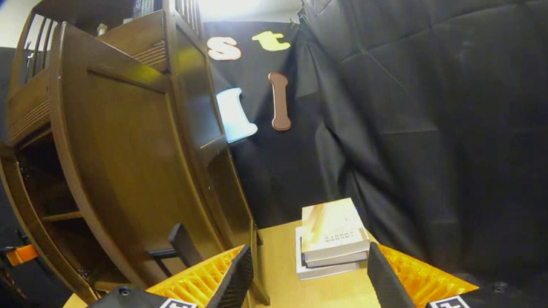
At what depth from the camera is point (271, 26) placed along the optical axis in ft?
4.402

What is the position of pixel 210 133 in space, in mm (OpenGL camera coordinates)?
(-158, 55, -573)

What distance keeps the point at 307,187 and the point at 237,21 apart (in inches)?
50.60

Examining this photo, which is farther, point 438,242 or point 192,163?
point 438,242

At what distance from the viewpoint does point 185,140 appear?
1.244ft

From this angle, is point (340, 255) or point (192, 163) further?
point (340, 255)

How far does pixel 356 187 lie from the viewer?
1.247 m

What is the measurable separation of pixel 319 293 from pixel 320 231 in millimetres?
196

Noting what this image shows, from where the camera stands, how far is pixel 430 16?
19.15 inches

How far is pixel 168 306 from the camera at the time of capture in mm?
67

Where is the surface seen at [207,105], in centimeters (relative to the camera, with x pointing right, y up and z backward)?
(-17.8, 14.2, -60.0)

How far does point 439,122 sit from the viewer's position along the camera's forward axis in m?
0.612

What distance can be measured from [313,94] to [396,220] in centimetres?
87.2

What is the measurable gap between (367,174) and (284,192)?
439 millimetres

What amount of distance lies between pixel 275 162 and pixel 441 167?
0.683 metres

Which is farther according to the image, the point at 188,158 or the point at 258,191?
the point at 258,191

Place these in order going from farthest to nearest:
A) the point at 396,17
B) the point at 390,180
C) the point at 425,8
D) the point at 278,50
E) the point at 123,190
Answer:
the point at 278,50 > the point at 390,180 > the point at 396,17 > the point at 425,8 > the point at 123,190

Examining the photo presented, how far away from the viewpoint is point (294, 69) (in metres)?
1.252

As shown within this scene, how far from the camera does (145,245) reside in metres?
0.162

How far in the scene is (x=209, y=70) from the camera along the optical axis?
0.699m

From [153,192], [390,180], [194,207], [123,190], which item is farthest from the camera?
[390,180]

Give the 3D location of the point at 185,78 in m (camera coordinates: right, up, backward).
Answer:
(-0.179, 0.166, -0.426)

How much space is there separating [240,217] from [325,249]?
9.92 inches
